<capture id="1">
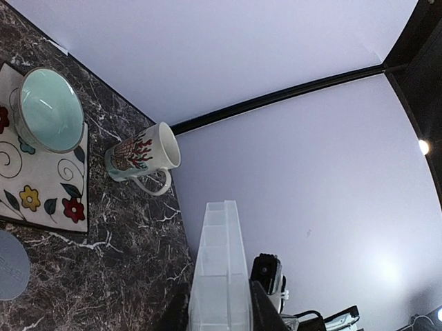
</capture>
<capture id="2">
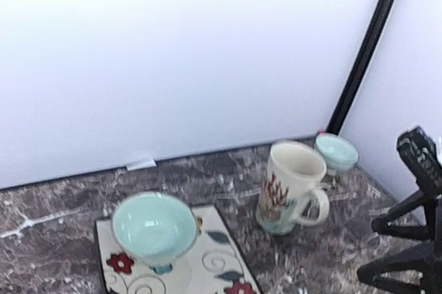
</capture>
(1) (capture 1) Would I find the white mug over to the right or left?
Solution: left
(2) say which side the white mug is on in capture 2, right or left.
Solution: right
